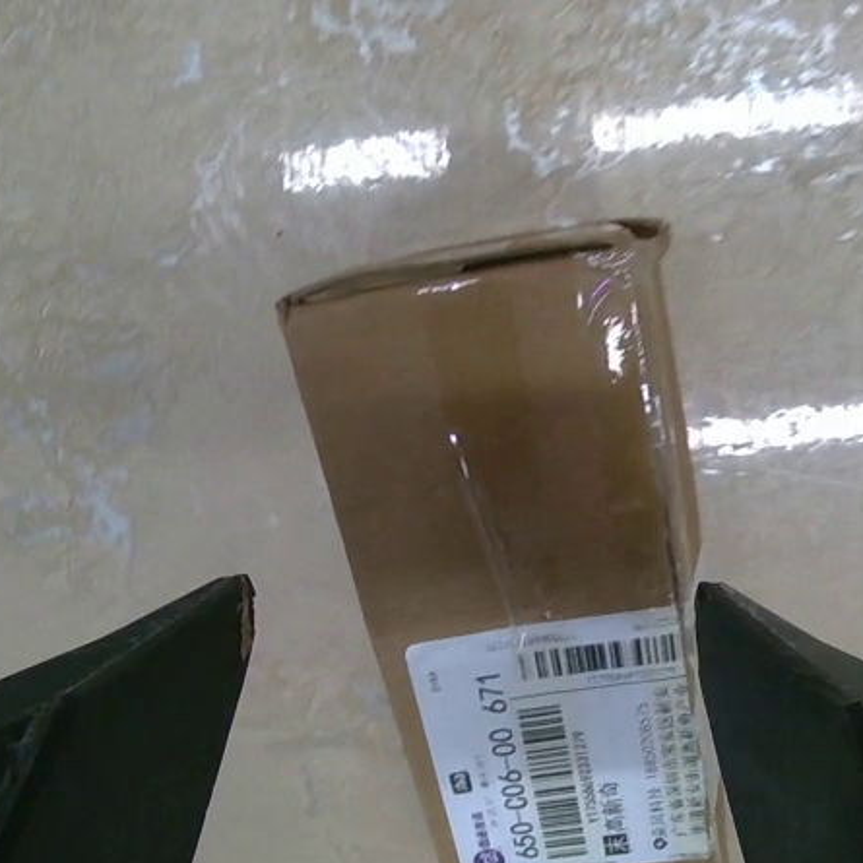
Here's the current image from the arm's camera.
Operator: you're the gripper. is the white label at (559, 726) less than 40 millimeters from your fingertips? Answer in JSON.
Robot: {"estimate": false}
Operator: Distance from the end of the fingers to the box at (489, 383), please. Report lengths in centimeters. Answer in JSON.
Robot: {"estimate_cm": 4.3}
